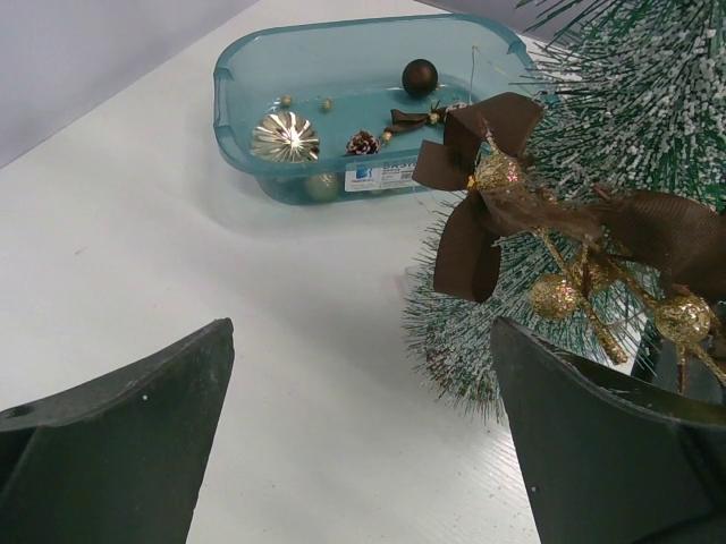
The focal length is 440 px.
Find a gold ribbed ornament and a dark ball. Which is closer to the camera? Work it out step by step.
Gold ribbed ornament: pixel (285, 136), depth ≈ 46.8 cm
Dark ball: pixel (420, 76), depth ≈ 57.2 cm
Depths: 46.8 < 57.2
Closer to the camera: gold ribbed ornament
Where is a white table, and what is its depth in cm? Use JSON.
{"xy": [149, 251], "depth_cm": 46.3}
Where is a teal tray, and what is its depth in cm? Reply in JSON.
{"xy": [233, 126], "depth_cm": 46.7}
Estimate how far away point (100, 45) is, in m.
0.566
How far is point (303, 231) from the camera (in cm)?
48.1
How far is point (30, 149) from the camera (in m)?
0.548
